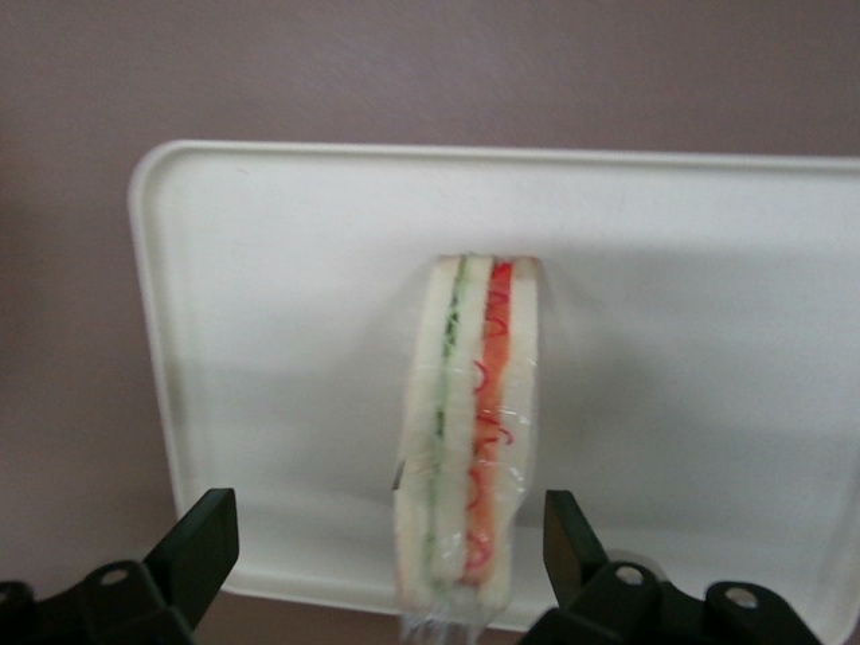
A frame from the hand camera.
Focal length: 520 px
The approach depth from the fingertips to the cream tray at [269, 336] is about 0.118m.
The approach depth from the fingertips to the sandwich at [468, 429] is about 0.011m.
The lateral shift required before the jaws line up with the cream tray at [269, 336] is 0.074m to the left.
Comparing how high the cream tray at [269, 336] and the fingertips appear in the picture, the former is higher.
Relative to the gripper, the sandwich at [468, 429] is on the right.
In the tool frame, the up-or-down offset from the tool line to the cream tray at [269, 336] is 0.030m up.
